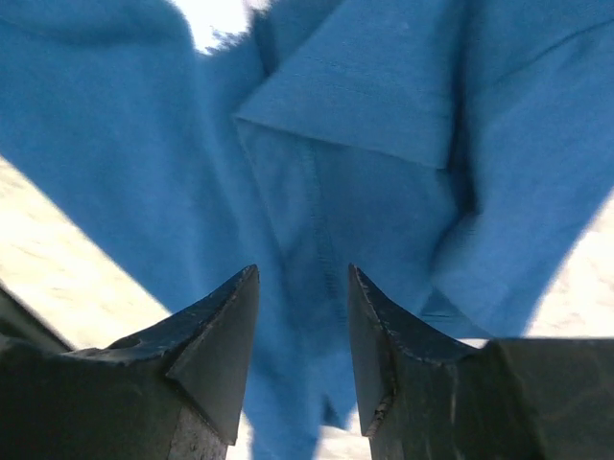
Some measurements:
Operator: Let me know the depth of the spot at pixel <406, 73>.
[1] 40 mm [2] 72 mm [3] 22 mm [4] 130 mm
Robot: [4] 130 mm
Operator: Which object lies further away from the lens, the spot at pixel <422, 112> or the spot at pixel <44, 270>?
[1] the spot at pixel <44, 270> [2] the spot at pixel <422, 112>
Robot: [1] the spot at pixel <44, 270>
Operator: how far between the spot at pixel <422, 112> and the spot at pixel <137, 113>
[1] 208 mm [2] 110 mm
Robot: [2] 110 mm
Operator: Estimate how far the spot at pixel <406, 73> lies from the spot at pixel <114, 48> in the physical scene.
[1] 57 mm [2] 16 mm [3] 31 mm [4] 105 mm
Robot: [4] 105 mm
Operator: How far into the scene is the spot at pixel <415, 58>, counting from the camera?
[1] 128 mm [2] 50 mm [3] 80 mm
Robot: [1] 128 mm
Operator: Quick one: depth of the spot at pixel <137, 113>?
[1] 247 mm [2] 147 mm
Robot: [2] 147 mm
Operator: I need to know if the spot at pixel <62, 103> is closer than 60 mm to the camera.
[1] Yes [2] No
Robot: [2] No
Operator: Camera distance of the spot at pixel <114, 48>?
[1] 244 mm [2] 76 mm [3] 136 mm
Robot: [3] 136 mm
